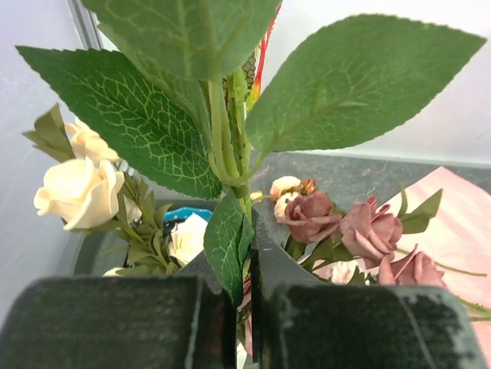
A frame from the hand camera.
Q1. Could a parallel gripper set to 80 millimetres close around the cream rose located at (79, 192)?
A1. Yes

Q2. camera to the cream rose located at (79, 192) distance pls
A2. 158 millimetres

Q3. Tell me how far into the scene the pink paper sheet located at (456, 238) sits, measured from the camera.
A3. 701 millimetres

